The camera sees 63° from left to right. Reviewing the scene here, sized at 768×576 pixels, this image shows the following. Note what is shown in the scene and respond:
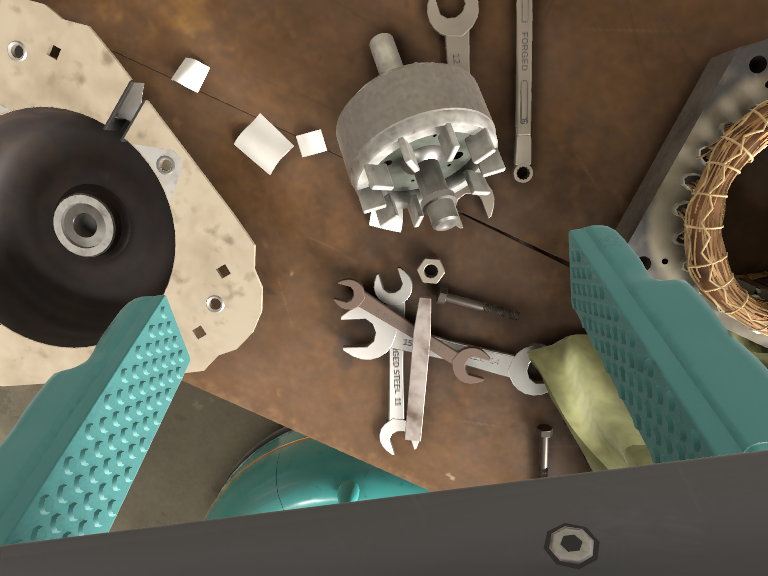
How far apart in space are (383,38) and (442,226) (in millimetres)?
99

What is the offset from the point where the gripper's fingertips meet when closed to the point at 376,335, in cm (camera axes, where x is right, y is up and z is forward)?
(0.0, -2.3, 18.4)

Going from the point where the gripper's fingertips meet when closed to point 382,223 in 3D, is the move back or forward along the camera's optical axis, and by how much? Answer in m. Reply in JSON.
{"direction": "forward", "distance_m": 0.138}

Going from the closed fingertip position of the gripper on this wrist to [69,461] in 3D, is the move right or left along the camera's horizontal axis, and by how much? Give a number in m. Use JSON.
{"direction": "left", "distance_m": 0.048}

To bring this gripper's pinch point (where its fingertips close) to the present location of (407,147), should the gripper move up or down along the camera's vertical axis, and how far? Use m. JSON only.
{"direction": "up", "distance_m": 0.058}

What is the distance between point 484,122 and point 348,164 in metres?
0.060

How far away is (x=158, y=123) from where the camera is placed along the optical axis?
28.7cm

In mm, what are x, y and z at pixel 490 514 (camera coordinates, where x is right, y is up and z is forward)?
(10, -22, 61)

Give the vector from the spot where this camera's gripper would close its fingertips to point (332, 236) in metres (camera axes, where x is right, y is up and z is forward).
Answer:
(-0.024, 0.030, 0.180)

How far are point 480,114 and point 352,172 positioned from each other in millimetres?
59

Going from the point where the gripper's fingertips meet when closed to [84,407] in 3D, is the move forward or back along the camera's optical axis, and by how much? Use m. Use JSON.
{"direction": "back", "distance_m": 0.038}

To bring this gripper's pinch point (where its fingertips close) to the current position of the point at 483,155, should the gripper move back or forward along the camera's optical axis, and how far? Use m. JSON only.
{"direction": "forward", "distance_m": 0.106}

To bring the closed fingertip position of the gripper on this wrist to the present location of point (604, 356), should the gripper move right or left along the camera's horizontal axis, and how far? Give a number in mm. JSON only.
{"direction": "right", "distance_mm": 49}

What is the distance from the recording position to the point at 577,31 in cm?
30.1

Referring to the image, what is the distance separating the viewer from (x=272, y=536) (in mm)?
63

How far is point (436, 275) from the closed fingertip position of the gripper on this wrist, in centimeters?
17.8

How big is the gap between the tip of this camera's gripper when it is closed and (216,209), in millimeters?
166

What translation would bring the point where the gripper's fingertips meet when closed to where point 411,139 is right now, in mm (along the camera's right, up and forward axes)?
(15, 62, 99)

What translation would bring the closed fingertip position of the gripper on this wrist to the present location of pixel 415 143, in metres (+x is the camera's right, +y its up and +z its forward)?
(0.017, 0.064, 0.114)

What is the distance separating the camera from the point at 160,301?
14.9cm
